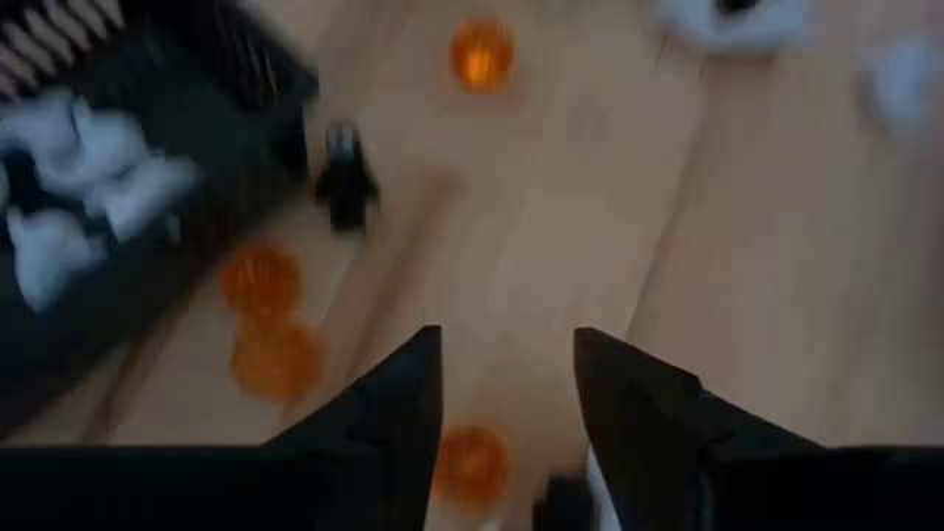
<question>Is the tiny orange pumpkin trinket at 483,42 at a distance of less than 7 cm from the tips of the gripper fingers? (yes/no)</question>
<answer>No.</answer>
<question>where's the white ghost at 769,28 from the tool tip, lateral vertical and depth
(Unit: cm) Round it.</question>
<answer>10 cm to the right, then 8 cm up, then 10 cm forward.</answer>
